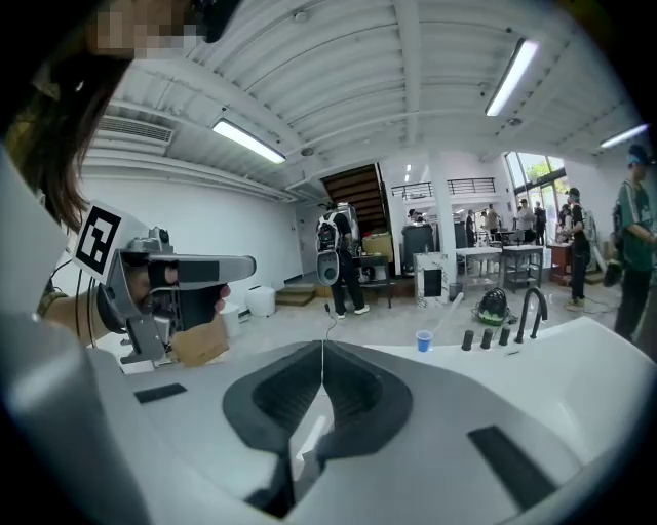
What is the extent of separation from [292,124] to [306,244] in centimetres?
356.8

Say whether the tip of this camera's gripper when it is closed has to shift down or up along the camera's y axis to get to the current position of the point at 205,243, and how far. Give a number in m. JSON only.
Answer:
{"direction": "up", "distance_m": 0.414}

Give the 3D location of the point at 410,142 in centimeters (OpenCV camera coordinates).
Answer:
(139.7, -205.7, 195.7)

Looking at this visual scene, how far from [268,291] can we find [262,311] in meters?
0.37

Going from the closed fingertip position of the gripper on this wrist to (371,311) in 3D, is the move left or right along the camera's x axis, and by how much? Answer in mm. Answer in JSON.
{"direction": "right", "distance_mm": 725}

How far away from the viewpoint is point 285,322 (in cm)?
231.5

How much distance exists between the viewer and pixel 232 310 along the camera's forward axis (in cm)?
197.1

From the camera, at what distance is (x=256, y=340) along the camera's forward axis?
5.968 feet

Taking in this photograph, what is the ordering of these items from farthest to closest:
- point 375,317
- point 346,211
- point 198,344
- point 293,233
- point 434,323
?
1. point 293,233
2. point 346,211
3. point 375,317
4. point 434,323
5. point 198,344

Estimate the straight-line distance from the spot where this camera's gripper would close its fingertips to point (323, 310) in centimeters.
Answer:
263.4

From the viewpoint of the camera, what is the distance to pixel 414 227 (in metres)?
2.63

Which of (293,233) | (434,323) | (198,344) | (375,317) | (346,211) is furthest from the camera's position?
(293,233)

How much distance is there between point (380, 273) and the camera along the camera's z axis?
289.5 cm

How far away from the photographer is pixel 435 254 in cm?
193.8

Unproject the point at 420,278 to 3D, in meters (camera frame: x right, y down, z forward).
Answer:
(1.399, 0.180, 2.069)

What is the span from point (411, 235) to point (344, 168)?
182.9 centimetres

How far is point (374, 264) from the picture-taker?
2375 mm

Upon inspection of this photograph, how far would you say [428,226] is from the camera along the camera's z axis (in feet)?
8.23

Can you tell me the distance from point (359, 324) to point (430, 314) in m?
1.03

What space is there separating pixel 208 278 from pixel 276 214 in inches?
157.00

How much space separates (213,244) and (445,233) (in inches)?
149.43

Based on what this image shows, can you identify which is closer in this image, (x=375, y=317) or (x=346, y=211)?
(x=375, y=317)

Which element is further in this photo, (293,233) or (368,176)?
(293,233)

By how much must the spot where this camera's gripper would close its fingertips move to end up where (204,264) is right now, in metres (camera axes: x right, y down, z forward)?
(-0.106, -0.055, 0.017)

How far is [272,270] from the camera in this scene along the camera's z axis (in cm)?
347.1

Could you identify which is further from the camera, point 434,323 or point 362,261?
point 362,261

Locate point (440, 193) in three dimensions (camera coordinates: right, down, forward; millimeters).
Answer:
(1919, -1217, 2081)
